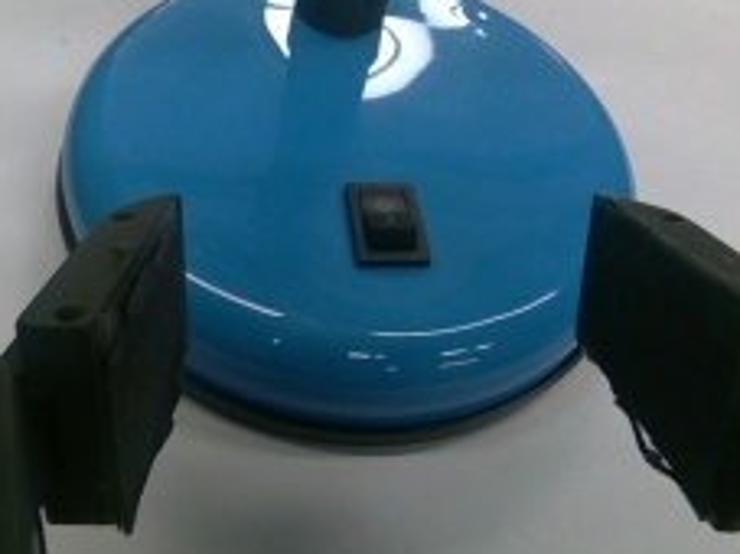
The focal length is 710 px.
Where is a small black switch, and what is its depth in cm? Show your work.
Location: (383, 203)
Edges: (353, 223), (422, 223)
Size in pixels = 422 - 353 = 69 px
Actual size ≈ 1.4 cm
Depth = focal length × actual size / size in pixels = 710 × 1.4 / 69 = 14.4 cm
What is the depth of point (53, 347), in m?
0.068
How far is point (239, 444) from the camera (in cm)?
14.1
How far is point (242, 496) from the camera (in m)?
0.135
